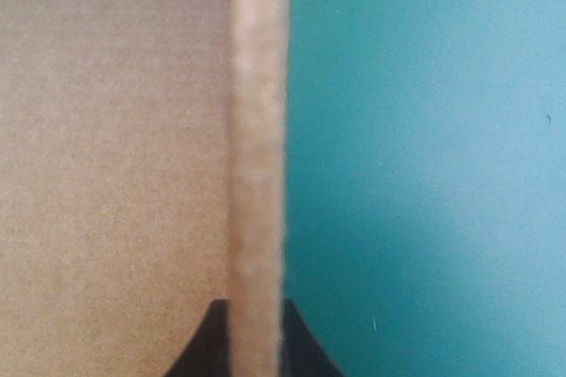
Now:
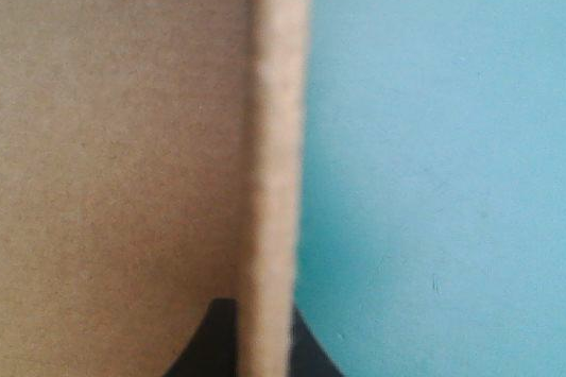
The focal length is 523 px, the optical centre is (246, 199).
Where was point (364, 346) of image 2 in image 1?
hidden
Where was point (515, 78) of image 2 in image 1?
[412, 166]
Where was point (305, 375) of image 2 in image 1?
on the gripper
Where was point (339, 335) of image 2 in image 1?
hidden
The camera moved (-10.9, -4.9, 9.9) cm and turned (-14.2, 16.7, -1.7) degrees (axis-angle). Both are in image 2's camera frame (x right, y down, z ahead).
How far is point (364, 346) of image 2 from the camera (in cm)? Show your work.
Match in image 1: hidden, so can't triangulate
Depth by eye ~ 24.2 cm
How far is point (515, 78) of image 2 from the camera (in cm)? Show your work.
Match in image 1: (412, 166)
Lens distortion: small
Without the rotation = (412, 166) rotated by (14.2, -16.7, 1.7) degrees = (260, 38)
Shift in x = 260 - 515 = -255 px
Pixels from centre = 260 - 246 = 14 px
Depth = (focal length * move right - pixels from centre * move ahead) / shift = (523 * (-10.9) - 14 * 9.9) / (-255) = (-5700.7 - 138.6) / (-255) = -5839.3 / (-255) = 22.9 cm
